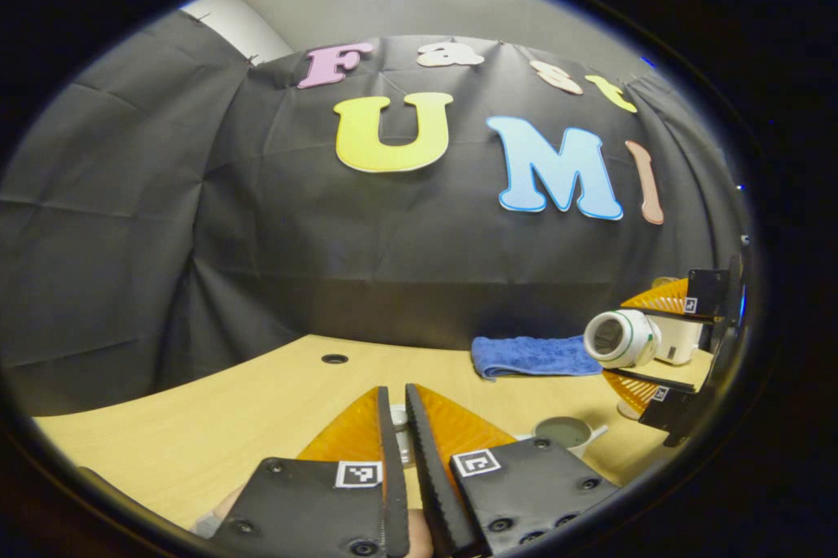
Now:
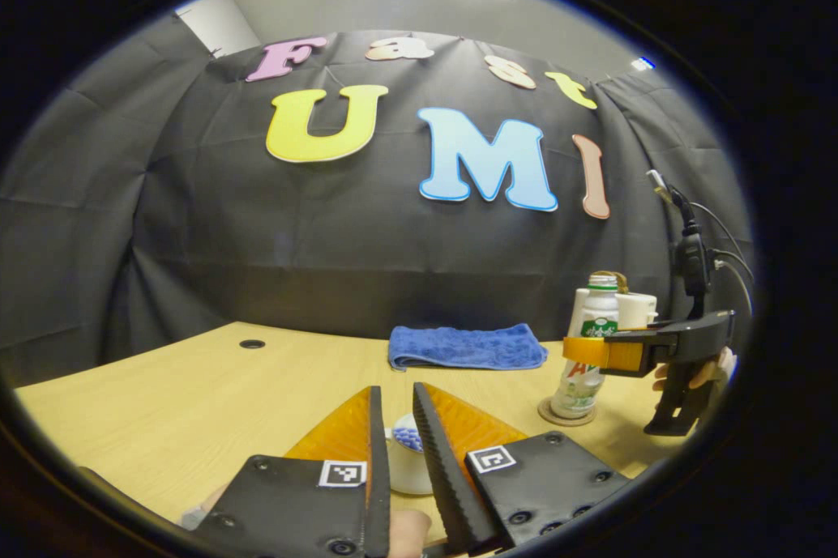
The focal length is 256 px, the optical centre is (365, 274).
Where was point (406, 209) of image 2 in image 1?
[486, 220]
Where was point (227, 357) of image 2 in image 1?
[311, 372]
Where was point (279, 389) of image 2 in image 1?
hidden
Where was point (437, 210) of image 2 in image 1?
[515, 220]
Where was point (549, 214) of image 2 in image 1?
[616, 222]
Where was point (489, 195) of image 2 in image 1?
[564, 205]
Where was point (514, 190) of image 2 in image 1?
[584, 200]
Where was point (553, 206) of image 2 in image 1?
[619, 215]
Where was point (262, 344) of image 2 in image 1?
[345, 358]
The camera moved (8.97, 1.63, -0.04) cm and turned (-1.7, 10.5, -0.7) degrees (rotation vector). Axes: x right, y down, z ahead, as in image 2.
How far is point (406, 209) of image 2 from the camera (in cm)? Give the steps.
Same point in image 1: (486, 220)
Lens distortion: too large to triangulate
Depth by eye ≈ 58.9 cm
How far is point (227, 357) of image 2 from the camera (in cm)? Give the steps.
Same point in image 1: (311, 372)
Lens distortion: too large to triangulate
Depth by eye ≈ 42.7 cm
